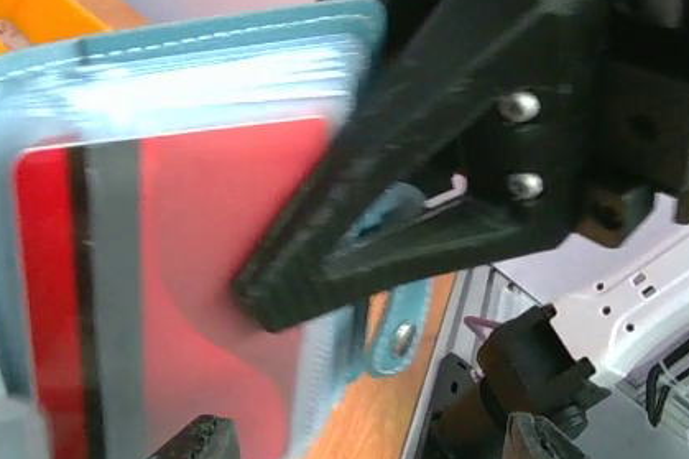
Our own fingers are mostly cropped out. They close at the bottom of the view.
Query: Identify whether the red credit card is left or right of the gripper in the image.
Result: Left.
Query: Homework: in the wrist camera image, how far above or below the gripper axis is the red credit card? Give it in mm.
Result: 28 millimeters up.
Query: The red credit card — depth? Give it in mm.
Result: 100 millimeters.
